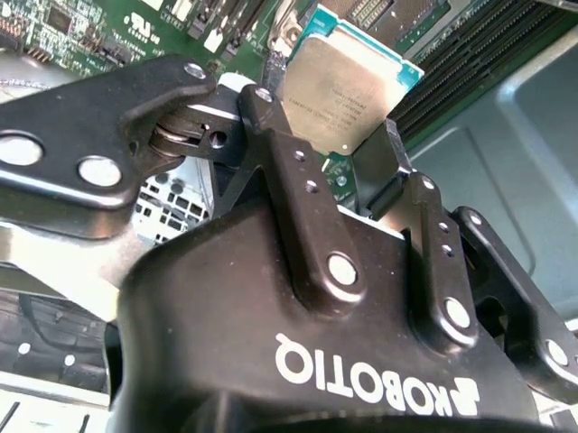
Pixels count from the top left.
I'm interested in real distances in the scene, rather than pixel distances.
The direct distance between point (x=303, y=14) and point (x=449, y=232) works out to 0.151 m.
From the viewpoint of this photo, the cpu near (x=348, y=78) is 0.123 m away.
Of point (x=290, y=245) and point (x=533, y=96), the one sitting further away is point (x=533, y=96).
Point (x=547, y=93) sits 0.193 m from the camera.
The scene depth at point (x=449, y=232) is 0.092 m.
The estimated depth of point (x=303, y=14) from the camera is 0.189 m.
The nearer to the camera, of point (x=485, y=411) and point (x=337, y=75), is point (x=485, y=411).
